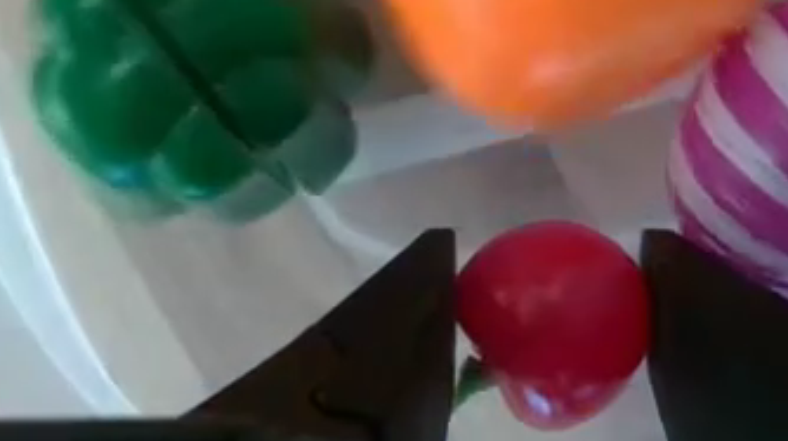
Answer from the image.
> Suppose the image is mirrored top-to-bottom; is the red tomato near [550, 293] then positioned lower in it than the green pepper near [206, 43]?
No.
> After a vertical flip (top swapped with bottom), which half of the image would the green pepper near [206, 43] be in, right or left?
Left.
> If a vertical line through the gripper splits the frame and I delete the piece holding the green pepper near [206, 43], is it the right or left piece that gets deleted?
Left.
